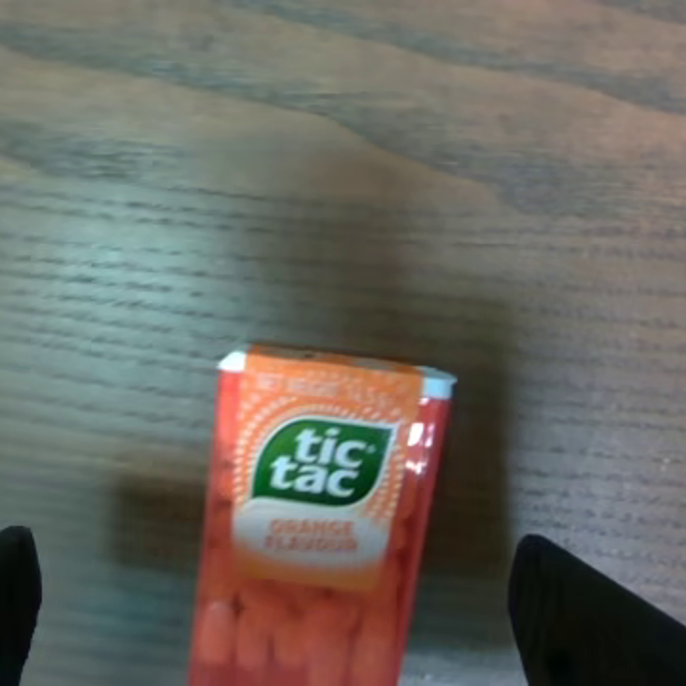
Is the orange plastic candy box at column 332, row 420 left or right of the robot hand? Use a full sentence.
For alignment with the orange plastic candy box at column 332, row 420, the direction of travel is right.

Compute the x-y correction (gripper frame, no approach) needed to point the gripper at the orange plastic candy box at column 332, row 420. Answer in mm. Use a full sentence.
To line the gripper up with the orange plastic candy box at column 332, row 420 in its own frame, it should move 10 mm to the right and 20 mm up.

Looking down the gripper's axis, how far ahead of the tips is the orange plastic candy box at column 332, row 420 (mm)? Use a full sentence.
Measured along the approach axis, the fingertips are short of the orange plastic candy box at column 332, row 420 by 13 mm.

